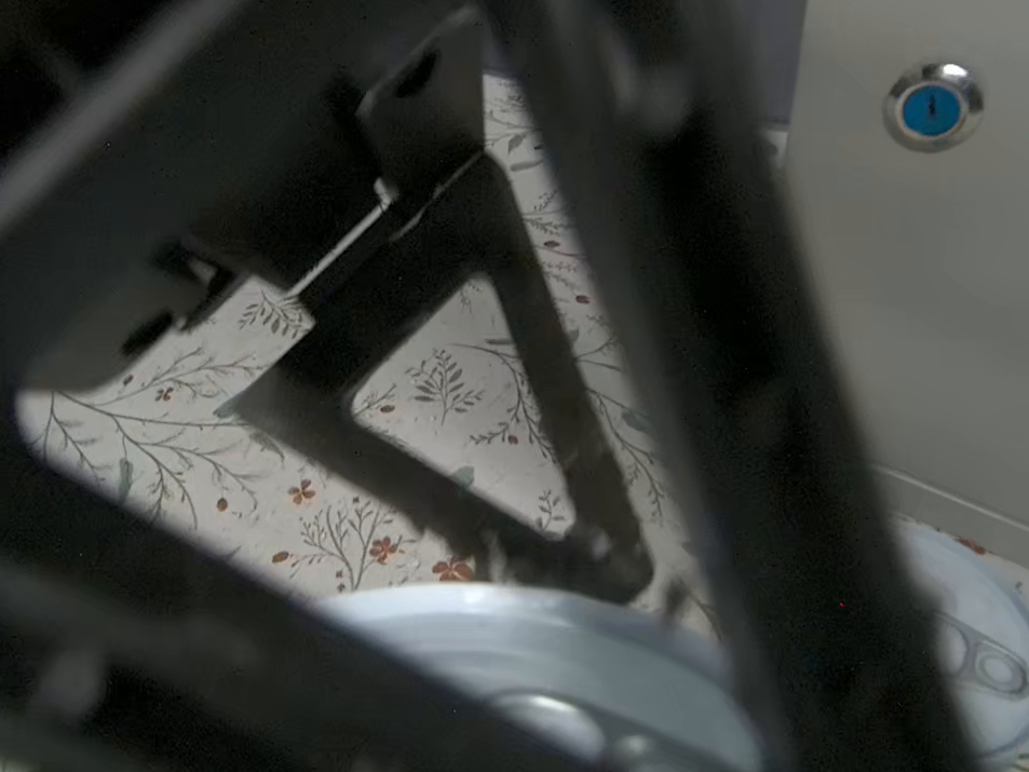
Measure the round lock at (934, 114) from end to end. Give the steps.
Real size ≈ 2.6 cm
Endpoints: (924, 63), (941, 149)
Apparent size = √((941 - 924)² + (149 - 63)²) = 88 px
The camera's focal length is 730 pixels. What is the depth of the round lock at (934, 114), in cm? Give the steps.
Distance from the camera = focal length × real size / apparent size = 730 × 2.6 / 88 = 21.6 cm
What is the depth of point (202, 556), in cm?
4.3
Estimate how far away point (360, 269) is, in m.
0.14
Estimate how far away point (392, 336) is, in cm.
13.9
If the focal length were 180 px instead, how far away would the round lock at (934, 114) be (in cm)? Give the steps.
Distance from the camera = focal length × real size / apparent size = 180 × 2.6 / 88 = 5.3 cm
